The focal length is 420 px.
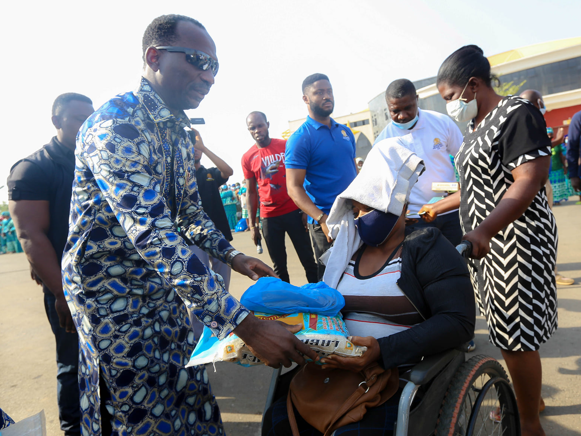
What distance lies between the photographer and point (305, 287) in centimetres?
169

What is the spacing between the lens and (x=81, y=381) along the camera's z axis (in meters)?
1.79

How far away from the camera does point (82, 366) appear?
1794 millimetres

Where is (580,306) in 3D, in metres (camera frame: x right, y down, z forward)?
(2.96, 0.90, 4.22)

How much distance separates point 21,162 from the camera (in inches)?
105

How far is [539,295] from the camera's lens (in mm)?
2093

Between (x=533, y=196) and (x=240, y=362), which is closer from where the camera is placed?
(x=240, y=362)

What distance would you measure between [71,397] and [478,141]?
292cm

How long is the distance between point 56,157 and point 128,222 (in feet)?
5.57

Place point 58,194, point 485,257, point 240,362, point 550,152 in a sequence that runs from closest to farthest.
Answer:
point 240,362 → point 550,152 → point 485,257 → point 58,194

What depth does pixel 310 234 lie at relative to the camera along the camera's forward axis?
13.7 ft

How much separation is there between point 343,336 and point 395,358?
0.25 metres

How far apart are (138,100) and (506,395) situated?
2.04 meters

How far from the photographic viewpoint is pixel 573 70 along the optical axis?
1310 inches

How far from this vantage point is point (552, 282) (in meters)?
2.16

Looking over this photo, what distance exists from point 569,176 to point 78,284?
6404 mm

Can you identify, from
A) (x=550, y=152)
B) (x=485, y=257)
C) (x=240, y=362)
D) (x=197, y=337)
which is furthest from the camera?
(x=197, y=337)

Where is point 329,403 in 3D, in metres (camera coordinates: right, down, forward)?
(0.14, 0.67, 1.52)

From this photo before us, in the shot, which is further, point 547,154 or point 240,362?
point 547,154

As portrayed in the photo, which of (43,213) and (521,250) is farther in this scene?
(43,213)

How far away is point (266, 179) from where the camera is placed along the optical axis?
193 inches

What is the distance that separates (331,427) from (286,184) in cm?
282

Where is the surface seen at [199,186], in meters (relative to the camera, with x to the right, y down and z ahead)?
(-0.92, -0.32, 4.28)
